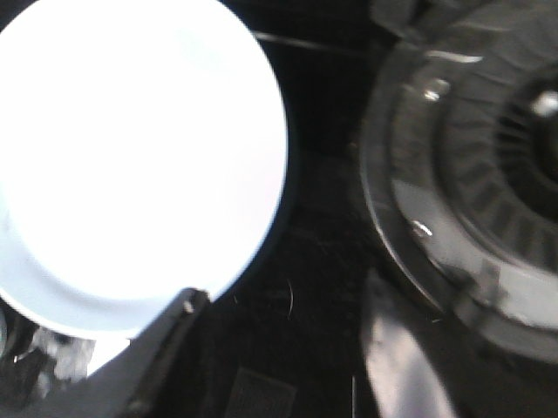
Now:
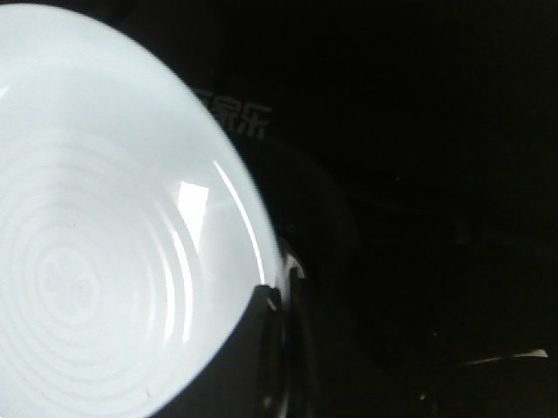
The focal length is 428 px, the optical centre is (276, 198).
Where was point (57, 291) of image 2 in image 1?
out of view
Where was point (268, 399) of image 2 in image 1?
on the gripper
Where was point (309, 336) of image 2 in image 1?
on the gripper
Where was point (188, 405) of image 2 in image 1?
on the gripper
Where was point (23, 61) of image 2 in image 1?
out of view
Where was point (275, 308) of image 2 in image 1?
on the gripper
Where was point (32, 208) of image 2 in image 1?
out of view
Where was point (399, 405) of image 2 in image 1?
on the gripper
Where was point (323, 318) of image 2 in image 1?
on the gripper
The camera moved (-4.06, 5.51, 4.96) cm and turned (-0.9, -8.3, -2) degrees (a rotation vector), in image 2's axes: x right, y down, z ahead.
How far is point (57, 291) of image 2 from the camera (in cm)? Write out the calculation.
Match in image 1: out of view, so can't triangulate
Depth ≈ 14.4 cm
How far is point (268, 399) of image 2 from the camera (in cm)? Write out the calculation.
Match in image 1: it moves with the camera, so can't triangulate
Depth ≈ 6.5 cm
